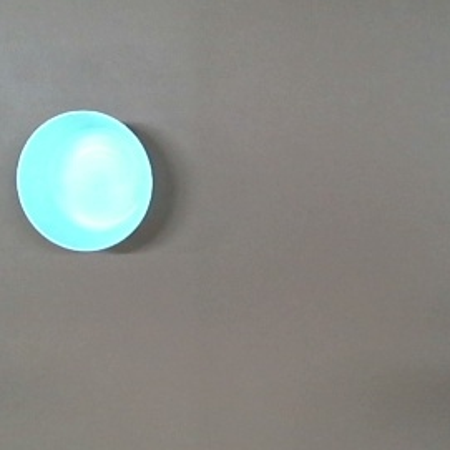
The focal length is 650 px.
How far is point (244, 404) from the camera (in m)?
0.603
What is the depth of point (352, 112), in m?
0.557
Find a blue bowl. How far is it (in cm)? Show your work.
Pixel: (83, 178)
Opposite edges: (84, 112), (84, 251)
Apparent size = 251 - 112 = 139 px
True size ≈ 12.3 cm
Depth = focal length · true size / apparent size = 650 · 12.3 / 139 = 57.5 cm
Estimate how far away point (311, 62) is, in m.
0.556
